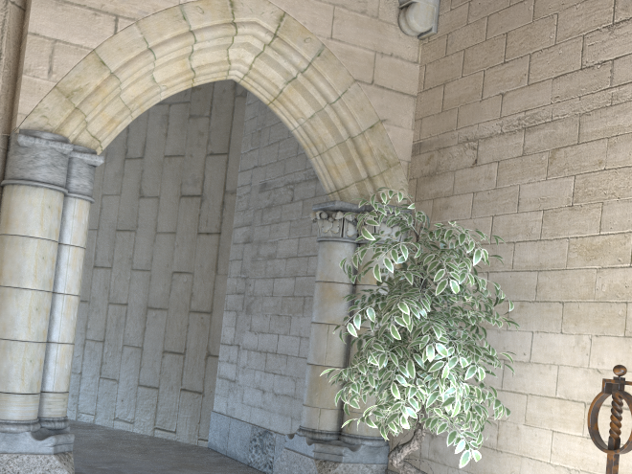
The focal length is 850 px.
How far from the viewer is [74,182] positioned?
158 inches

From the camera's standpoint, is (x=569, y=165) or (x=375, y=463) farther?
(x=375, y=463)

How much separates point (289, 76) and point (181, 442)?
358cm

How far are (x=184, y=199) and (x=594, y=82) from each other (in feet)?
14.3

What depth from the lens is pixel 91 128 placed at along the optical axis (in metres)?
4.13

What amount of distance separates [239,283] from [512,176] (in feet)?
10.3

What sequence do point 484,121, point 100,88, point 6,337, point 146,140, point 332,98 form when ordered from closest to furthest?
1. point 6,337
2. point 100,88
3. point 484,121
4. point 332,98
5. point 146,140

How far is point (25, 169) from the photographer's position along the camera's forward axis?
3776 mm

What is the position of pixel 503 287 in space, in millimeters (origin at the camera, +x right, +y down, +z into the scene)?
(872, 238, 3972)

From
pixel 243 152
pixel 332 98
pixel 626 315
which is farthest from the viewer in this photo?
pixel 243 152

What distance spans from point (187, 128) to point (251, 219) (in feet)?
4.19

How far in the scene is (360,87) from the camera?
469cm

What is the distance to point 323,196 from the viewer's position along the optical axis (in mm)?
5685

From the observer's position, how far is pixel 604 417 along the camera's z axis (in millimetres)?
3333

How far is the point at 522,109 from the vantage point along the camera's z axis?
4.05 metres

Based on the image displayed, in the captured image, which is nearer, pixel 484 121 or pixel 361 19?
pixel 484 121

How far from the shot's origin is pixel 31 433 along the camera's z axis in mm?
3701

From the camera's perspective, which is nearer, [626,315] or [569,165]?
[626,315]

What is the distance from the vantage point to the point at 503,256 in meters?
4.01

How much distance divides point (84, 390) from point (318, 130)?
414 centimetres

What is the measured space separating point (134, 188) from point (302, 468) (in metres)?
3.91

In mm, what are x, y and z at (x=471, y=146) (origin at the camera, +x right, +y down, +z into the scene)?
(787, -454, 4351)

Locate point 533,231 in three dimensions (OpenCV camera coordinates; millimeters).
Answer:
(980, -24, 3854)
